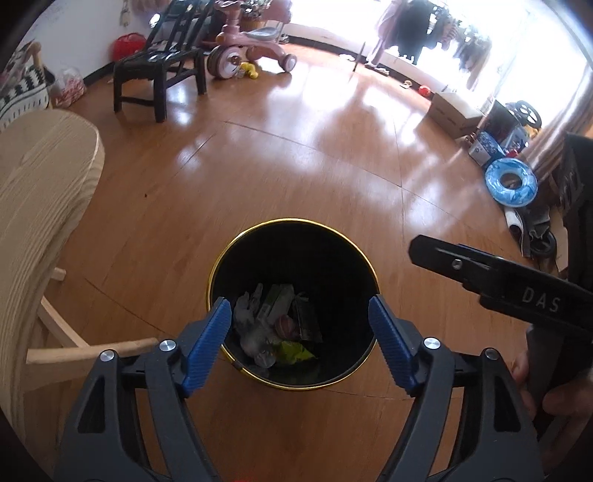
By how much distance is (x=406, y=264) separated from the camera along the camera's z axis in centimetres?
69.9

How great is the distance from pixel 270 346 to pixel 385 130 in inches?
50.57

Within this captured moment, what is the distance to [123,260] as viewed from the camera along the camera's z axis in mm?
487

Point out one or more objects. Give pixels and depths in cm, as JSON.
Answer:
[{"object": "black bin", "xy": [219, 282], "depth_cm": 30.8}, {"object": "wooden floor", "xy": [297, 156], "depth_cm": 83.7}]

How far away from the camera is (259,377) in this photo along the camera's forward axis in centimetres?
22.9

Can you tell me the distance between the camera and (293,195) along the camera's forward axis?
731 millimetres

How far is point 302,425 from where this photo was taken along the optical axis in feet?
1.312

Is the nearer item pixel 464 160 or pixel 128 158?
pixel 128 158

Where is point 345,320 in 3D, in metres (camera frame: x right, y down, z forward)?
(0.091, 0.150, 0.403)

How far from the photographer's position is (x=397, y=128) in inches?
48.93

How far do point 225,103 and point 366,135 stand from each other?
2.428ft

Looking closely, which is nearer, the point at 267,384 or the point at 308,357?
the point at 267,384

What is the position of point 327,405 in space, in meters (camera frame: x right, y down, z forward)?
(0.074, 0.395, 0.436)

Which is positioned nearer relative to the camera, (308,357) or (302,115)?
(308,357)

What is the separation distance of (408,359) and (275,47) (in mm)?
1761

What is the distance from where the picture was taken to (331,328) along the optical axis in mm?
450

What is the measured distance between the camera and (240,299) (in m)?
0.469

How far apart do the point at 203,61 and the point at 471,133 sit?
7.891 ft
